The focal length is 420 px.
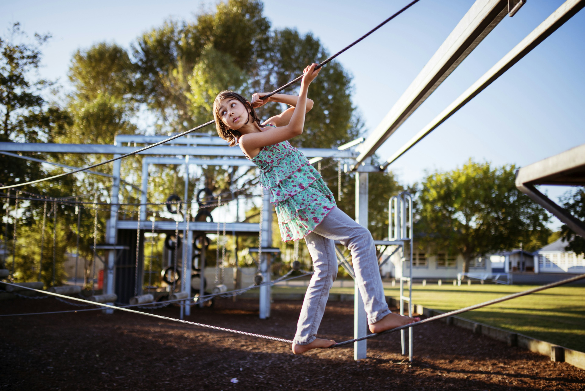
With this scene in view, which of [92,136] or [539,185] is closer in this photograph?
[539,185]

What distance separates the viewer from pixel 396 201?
610cm

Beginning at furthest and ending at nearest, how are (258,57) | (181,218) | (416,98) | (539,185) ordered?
(258,57) > (181,218) > (416,98) > (539,185)

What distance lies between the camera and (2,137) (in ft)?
36.8

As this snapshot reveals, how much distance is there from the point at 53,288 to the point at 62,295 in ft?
9.04

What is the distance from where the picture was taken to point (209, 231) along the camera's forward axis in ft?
35.4

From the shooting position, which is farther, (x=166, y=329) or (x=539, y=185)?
(x=166, y=329)

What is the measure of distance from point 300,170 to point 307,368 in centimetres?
410

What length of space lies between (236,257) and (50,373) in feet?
23.5

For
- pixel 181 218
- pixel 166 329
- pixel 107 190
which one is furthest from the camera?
pixel 107 190

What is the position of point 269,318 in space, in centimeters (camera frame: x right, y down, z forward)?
(-56, 299, 1015)

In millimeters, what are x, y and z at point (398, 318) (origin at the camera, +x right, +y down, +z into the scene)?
(514, 596, 2033)

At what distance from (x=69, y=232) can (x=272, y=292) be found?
27.0 ft

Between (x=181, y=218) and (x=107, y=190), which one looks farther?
(x=107, y=190)

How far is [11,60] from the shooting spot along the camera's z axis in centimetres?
1274

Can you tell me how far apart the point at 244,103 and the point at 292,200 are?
24.2 inches

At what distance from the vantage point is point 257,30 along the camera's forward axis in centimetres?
1873

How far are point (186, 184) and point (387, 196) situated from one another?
1160cm

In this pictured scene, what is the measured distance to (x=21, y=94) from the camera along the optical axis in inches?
502

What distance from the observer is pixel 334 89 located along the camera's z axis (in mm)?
17875

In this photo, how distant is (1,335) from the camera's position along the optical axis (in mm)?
6789

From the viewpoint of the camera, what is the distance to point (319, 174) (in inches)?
93.0

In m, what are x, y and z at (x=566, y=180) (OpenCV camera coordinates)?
(0.94, -0.05, 1.43)
